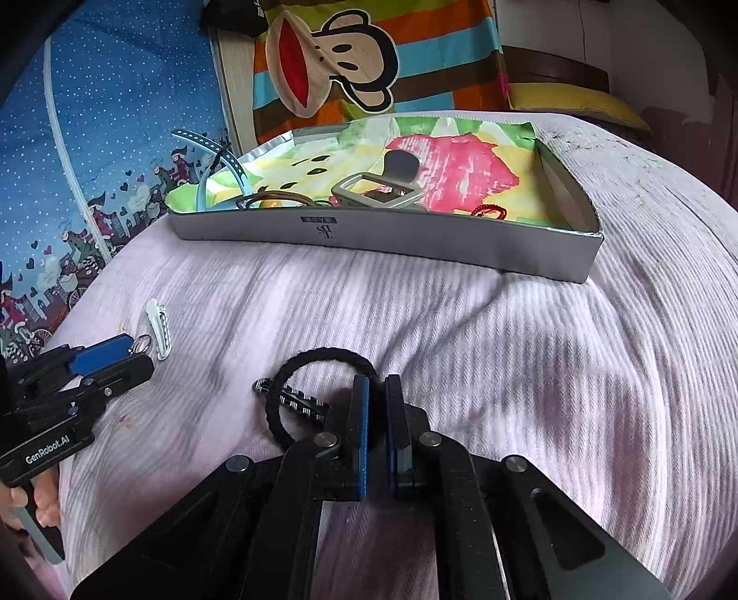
Estimate how far from the lens the blue strap near x=215, y=150 is.
A. 58.6cm B. 32.1cm C. 17.6cm

C.

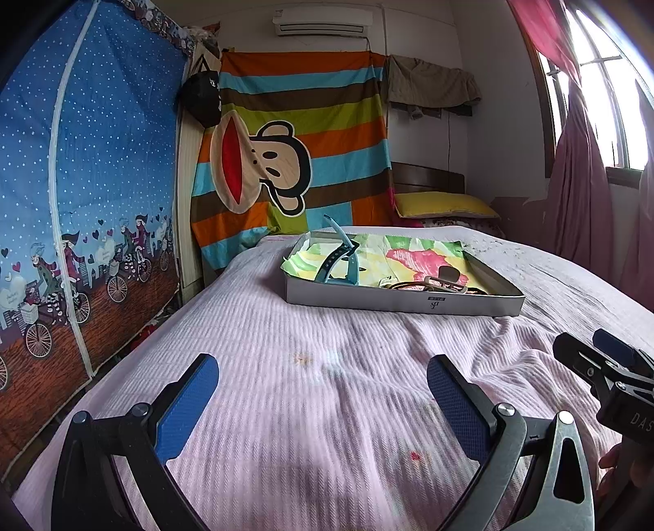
Estimate how far from the lens the point at x=398, y=219 is.
A. 292.6cm B. 434.1cm C. 197.2cm D. 132.9cm

D.

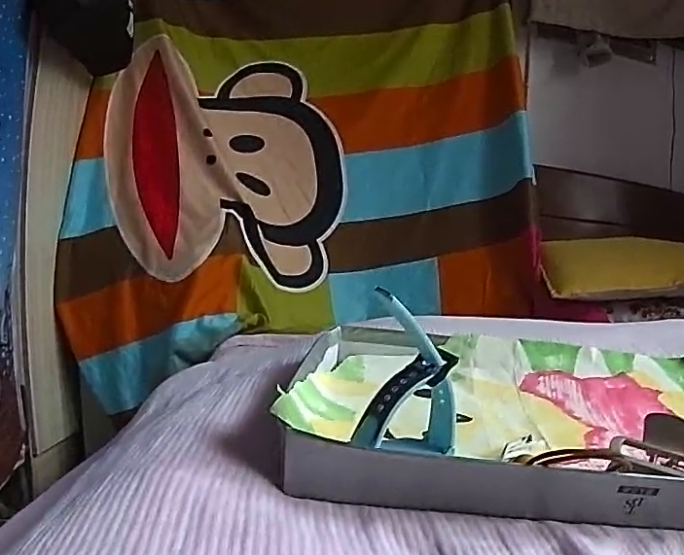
Estimate how far from the lens the striped monkey cloth near x=303, y=145 is.
A. 270.8cm B. 169.3cm

B.

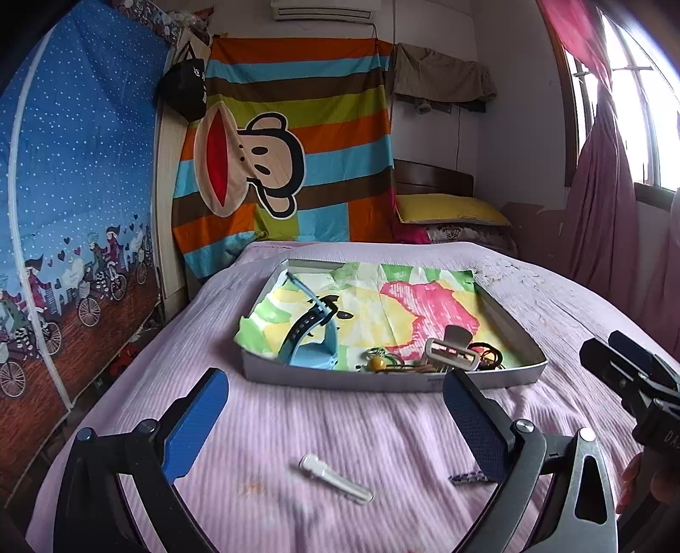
Estimate how far from the lens the lilac bedspread near x=340, y=426 is.
A. 10.0cm B. 38.3cm C. 19.6cm

C.

